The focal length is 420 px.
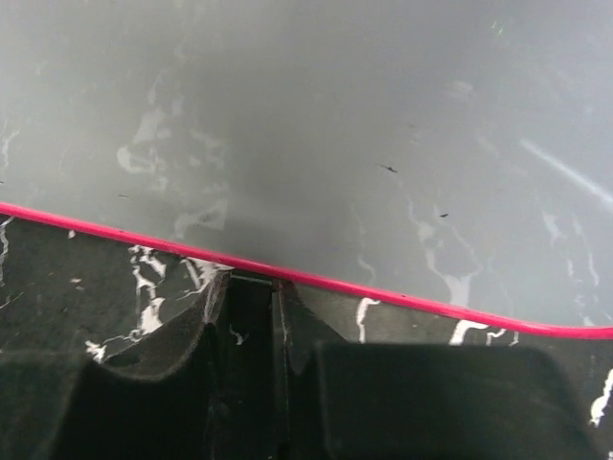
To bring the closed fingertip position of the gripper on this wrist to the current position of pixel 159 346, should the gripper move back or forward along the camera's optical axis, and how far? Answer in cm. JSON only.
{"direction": "back", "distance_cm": 6.9}

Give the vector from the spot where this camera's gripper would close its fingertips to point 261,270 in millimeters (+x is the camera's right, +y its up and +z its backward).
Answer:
(3, 4, -8)

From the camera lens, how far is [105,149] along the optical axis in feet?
0.516

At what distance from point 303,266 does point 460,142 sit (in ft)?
0.254

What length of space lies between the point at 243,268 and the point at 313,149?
0.174ft

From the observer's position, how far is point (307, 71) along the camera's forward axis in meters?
0.160

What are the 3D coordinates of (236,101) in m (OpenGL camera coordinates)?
(-0.028, 0.050, -0.161)

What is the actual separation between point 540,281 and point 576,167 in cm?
4.5

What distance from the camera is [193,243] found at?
15.5 cm

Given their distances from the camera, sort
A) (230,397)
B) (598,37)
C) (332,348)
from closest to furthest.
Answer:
(332,348) < (230,397) < (598,37)

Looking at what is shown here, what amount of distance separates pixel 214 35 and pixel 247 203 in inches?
2.63

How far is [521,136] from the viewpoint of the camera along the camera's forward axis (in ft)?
0.543

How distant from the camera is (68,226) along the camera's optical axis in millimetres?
151

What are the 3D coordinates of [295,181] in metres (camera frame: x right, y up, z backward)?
(-0.005, 0.019, -0.161)

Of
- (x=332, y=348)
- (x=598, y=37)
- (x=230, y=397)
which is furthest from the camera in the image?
(x=598, y=37)

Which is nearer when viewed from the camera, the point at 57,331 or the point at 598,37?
the point at 57,331

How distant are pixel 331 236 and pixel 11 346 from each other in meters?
0.127

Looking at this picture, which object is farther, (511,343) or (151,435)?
(511,343)

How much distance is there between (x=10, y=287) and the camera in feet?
0.482

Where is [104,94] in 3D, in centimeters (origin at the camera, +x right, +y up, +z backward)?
(-8.1, 5.4, -15.9)

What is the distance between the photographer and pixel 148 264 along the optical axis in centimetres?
15.1

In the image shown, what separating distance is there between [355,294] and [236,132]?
77mm

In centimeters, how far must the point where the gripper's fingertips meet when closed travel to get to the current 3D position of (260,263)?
1.1

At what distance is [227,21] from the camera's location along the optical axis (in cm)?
15.8

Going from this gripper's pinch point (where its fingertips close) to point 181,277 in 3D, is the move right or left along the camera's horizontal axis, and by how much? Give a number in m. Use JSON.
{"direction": "left", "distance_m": 0.026}

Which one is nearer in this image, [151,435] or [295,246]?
[151,435]

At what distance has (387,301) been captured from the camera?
0.157 meters
